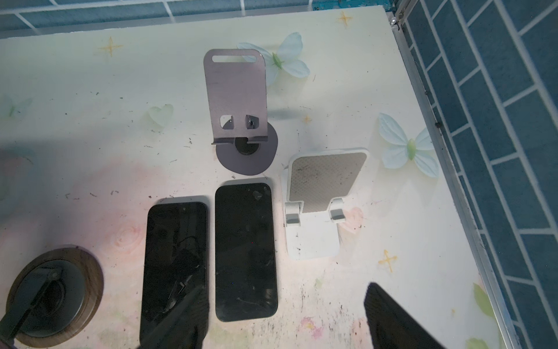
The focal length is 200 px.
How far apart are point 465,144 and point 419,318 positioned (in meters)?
0.27

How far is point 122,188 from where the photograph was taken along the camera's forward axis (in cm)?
25.6

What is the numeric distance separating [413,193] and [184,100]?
1.172ft

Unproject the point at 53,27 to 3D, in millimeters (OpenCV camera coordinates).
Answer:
(-375, -235, 324)

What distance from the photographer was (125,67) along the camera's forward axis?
0.30 meters

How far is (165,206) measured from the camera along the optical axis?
24.6cm

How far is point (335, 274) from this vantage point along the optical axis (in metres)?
0.25

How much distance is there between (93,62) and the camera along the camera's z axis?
0.976ft

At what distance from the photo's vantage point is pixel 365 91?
0.32 m

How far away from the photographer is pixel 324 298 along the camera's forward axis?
0.789 feet

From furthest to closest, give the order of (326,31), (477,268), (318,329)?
(326,31), (477,268), (318,329)

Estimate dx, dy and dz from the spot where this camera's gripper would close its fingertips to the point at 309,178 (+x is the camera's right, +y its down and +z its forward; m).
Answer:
(0.025, -0.053, 0.078)

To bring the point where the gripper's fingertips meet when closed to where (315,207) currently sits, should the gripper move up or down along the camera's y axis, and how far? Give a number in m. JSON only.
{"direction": "up", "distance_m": 0.023}

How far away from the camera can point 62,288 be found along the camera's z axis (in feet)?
0.70

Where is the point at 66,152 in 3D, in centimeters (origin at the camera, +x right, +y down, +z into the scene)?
(-28.7, -3.5, 26.2)

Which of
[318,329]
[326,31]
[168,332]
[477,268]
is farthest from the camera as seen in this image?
[326,31]

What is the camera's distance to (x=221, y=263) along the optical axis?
0.24 meters

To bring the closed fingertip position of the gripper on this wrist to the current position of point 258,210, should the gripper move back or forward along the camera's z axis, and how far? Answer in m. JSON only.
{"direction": "forward", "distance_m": 0.158}

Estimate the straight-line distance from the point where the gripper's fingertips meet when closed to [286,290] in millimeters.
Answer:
163

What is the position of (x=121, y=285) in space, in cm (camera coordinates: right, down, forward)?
(-18.8, 11.4, 23.0)

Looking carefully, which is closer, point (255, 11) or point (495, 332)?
point (495, 332)

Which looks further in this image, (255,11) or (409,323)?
(255,11)

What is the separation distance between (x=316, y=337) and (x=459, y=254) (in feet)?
0.71

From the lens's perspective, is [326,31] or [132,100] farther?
[326,31]

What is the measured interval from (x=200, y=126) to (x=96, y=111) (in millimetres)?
149

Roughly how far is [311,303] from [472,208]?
0.31 meters
